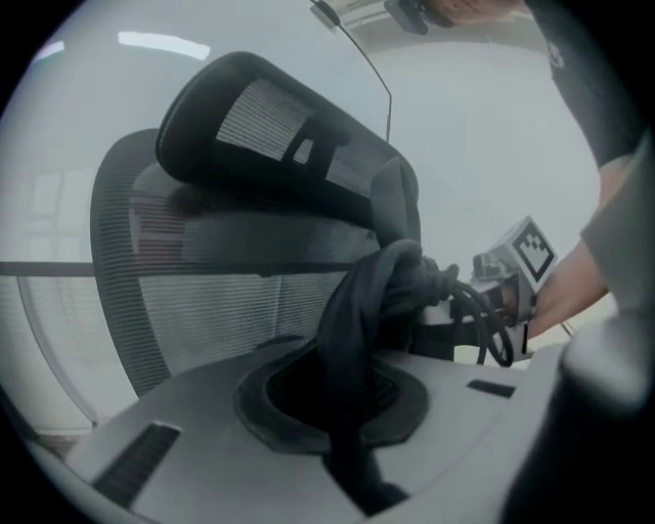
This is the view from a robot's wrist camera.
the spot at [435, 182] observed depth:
61 cm
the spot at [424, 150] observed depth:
59 cm
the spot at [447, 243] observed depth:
63 cm
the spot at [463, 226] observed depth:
58 cm
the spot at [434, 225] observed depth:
65 cm
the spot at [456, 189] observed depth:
56 cm
